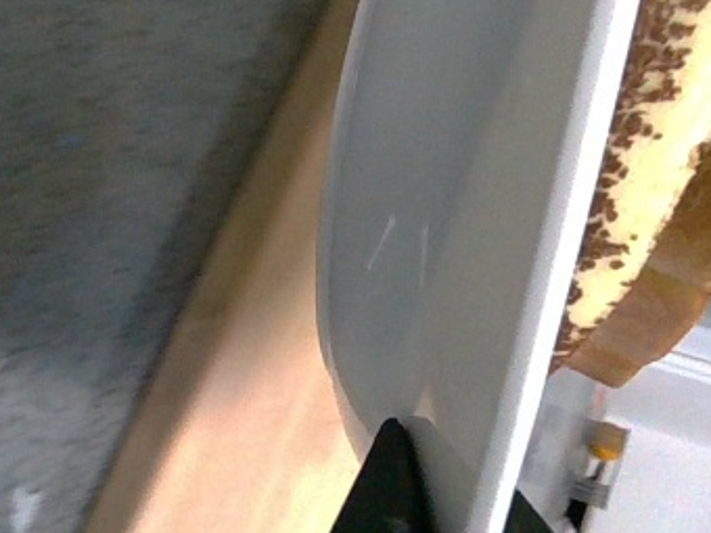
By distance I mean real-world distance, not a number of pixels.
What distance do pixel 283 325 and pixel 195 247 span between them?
4.4 centimetres

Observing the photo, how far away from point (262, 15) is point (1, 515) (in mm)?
135

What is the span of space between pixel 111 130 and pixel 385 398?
105 mm

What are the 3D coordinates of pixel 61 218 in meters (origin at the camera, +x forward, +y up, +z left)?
(0.169, 0.010, 0.060)

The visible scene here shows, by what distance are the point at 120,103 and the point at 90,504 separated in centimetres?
9.7

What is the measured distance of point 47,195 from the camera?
164mm

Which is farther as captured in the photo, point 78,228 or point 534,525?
point 78,228

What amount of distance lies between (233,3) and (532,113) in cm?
14.9

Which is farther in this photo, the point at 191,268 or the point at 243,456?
the point at 243,456

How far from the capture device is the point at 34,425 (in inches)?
6.95

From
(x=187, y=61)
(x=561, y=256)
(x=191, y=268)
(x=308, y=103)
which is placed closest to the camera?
(x=561, y=256)

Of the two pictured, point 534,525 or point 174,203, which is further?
point 174,203

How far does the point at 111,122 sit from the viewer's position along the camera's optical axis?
0.18 meters

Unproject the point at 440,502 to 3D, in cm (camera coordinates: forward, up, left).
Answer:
(7.9, -2.3, -0.8)

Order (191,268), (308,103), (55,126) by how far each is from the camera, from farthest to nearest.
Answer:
(308,103)
(191,268)
(55,126)

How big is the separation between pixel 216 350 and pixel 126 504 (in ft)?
0.15

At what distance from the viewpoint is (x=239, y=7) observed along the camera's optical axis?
0.681 ft

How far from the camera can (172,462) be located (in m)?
0.21

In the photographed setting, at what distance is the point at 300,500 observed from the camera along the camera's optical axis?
0.29m

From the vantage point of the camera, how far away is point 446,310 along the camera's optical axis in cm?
8.3

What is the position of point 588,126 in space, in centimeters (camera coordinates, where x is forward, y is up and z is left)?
(6.5, 1.1, -1.8)

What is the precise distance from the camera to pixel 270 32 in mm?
223

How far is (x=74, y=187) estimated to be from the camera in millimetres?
170
